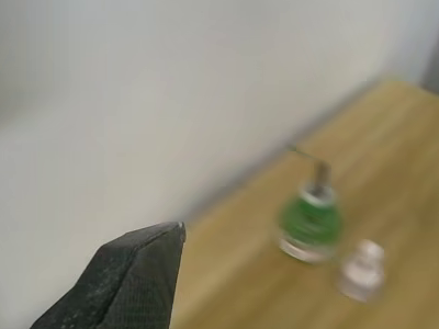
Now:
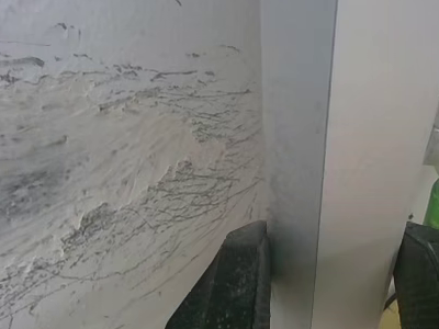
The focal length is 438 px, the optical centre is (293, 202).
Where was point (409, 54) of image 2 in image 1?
out of view
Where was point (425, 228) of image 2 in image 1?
on the gripper
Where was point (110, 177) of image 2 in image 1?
out of view
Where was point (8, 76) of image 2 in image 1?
out of view
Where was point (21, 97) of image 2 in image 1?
out of view
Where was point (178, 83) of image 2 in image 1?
out of view
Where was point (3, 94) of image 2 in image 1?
out of view
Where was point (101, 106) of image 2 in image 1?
out of view
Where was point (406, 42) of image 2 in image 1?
out of view
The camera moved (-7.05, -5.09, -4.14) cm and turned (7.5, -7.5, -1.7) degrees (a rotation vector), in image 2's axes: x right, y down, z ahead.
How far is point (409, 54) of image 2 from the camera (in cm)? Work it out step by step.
Same point in image 1: out of view, so can't triangulate
Depth by eye ~ 6.4 cm
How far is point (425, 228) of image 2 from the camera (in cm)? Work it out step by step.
Same point in image 1: it moves with the camera, so can't triangulate
Depth by eye ~ 8.8 cm
